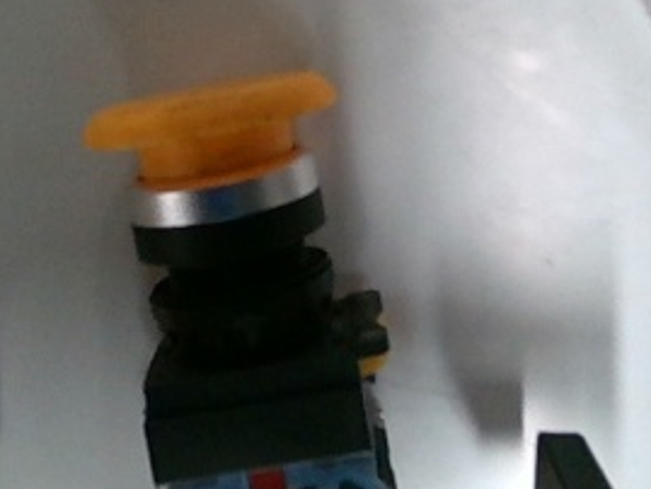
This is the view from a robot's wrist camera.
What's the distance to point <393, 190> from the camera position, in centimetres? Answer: 16.2cm, roughly.
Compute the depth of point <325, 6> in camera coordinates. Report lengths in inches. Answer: It's roughly 6.1in from the lens.
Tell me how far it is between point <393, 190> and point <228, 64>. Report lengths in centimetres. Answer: Around 3.6cm.
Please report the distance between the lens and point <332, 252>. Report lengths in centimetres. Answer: Around 16.5cm.
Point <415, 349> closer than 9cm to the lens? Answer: no
